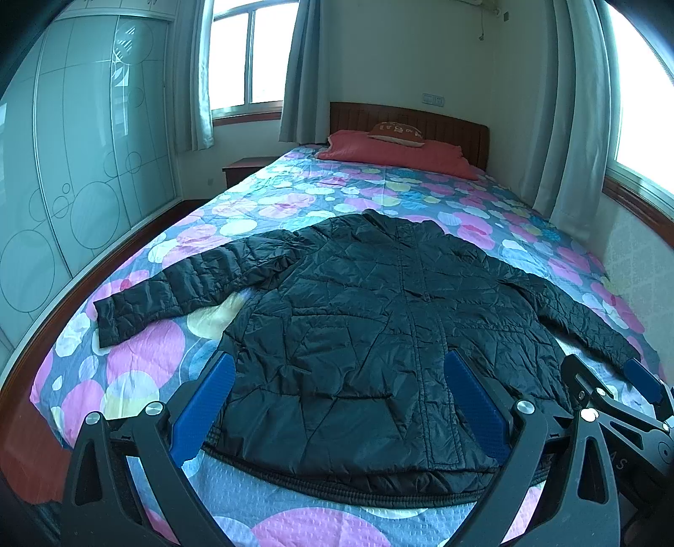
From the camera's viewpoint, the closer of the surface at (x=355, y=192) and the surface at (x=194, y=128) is the surface at (x=355, y=192).
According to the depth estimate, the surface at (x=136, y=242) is one hundred sixty-six centimetres from the camera.
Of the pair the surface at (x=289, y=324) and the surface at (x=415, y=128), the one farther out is the surface at (x=415, y=128).
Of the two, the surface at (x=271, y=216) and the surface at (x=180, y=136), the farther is the surface at (x=180, y=136).
